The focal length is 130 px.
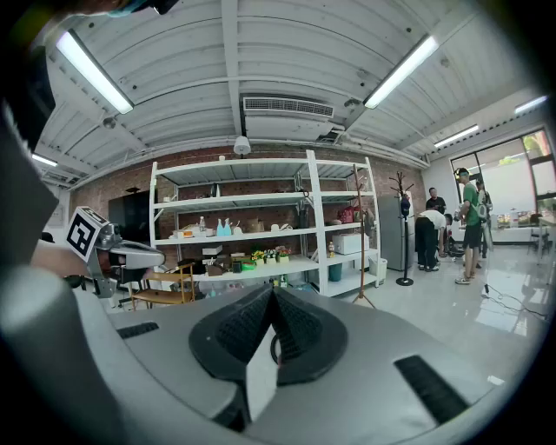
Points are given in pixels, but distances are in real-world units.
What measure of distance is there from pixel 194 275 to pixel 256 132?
2152 mm

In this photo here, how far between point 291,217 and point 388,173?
286.9cm

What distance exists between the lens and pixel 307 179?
7.022ft

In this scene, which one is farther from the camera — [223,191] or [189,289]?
[223,191]

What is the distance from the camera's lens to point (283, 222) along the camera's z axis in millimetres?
2096

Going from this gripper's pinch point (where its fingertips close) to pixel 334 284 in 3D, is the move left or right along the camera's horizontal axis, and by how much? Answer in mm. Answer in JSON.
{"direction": "right", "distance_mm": 858}

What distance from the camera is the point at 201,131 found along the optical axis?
189.7cm

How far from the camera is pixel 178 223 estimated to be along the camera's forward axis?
1.804m

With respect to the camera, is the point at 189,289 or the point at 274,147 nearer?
the point at 189,289

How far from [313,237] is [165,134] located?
10.627ft

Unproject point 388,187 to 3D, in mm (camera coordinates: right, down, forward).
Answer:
(2746, -863, 2547)

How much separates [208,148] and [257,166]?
3.780 feet

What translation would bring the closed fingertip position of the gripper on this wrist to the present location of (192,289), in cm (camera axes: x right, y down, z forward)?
(-90.3, 68.2, 110.2)

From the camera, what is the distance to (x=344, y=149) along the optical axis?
2.319 metres

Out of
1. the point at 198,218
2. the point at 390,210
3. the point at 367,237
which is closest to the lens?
the point at 367,237

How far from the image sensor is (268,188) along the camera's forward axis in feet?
6.738

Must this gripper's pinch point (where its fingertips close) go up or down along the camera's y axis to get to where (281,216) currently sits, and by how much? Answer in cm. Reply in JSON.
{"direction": "up", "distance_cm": 14.9}

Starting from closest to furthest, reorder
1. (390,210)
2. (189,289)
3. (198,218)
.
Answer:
(189,289) < (198,218) < (390,210)

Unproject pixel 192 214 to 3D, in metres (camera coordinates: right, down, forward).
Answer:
(-1.301, -0.135, 1.859)

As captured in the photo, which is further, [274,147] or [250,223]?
[274,147]

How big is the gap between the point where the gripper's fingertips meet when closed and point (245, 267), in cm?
145.7

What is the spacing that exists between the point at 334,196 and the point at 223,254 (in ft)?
5.941

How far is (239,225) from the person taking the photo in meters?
1.993

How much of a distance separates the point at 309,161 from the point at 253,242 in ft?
4.653

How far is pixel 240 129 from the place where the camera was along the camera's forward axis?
180.6cm

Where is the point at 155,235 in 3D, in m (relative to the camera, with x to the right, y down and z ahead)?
(-1.446, 0.147, 1.249)

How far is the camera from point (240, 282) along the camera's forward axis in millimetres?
1914
